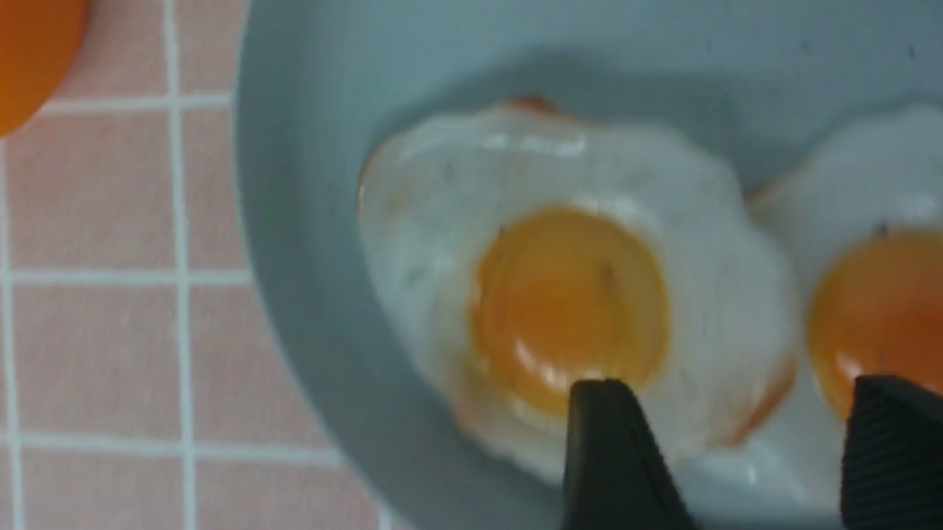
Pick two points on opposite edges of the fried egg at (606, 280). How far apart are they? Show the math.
Physical size: about 7.9 cm
Opposite edges: (387, 317), (781, 252)
Apparent size = sqrt((781 - 387)^2 + (317 - 252)^2) = 399 px
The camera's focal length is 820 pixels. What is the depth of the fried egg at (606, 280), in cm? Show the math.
Distance from the camera = focal length * physical size / apparent size = 820 * 7.9 / 399 = 16.2 cm
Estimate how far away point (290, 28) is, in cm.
16.9
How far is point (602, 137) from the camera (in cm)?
16.3
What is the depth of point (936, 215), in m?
0.148
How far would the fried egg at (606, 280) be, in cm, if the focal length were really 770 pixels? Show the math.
Distance from the camera = focal length * physical size / apparent size = 770 * 7.9 / 399 = 15.2 cm
